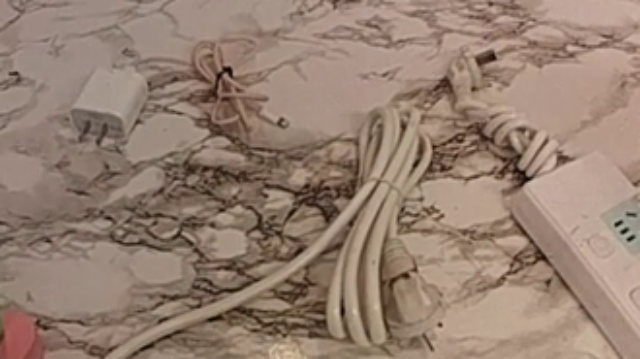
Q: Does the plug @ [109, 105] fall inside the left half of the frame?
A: yes
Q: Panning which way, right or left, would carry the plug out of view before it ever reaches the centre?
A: right
